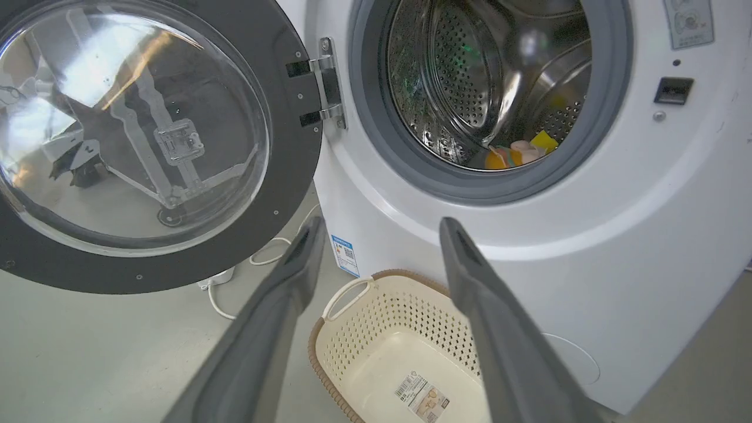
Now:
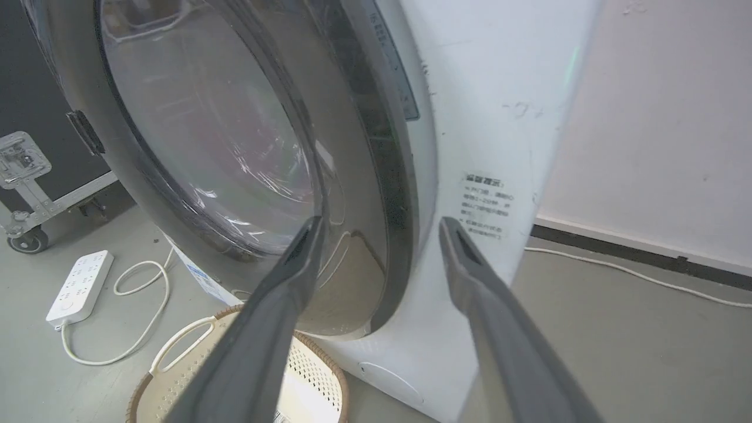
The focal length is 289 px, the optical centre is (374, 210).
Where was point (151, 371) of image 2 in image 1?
[324, 317]
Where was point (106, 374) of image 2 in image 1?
hidden
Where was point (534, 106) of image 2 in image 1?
out of view
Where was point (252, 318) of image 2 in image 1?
on the gripper
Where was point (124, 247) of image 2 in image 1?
hidden
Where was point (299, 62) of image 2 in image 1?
out of view
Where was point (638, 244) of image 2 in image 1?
out of view
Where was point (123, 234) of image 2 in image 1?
hidden
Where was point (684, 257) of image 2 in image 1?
out of view
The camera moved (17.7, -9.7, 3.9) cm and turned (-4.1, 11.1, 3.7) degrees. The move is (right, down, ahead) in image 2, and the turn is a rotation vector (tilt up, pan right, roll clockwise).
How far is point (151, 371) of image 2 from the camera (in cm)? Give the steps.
Same point in image 1: (324, 317)
Lens distortion: too large to triangulate
Depth by eye ~ 42.5 cm
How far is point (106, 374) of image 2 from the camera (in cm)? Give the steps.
Same point in image 1: hidden, so can't triangulate
Depth by eye ~ 58.0 cm
